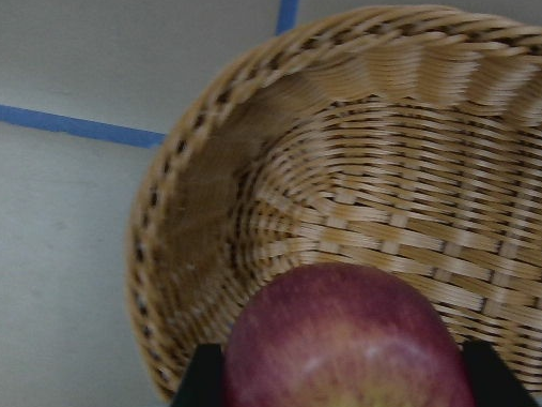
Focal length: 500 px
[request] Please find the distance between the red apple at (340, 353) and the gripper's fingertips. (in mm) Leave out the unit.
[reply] 46
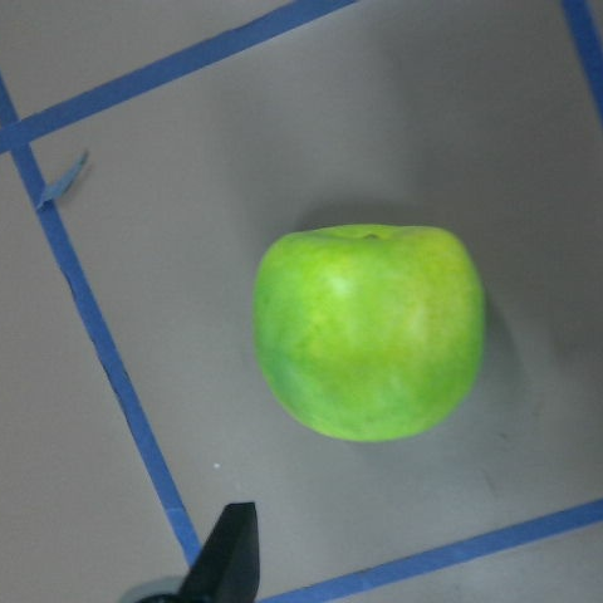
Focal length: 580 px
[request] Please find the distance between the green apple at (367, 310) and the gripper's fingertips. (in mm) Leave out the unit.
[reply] 60
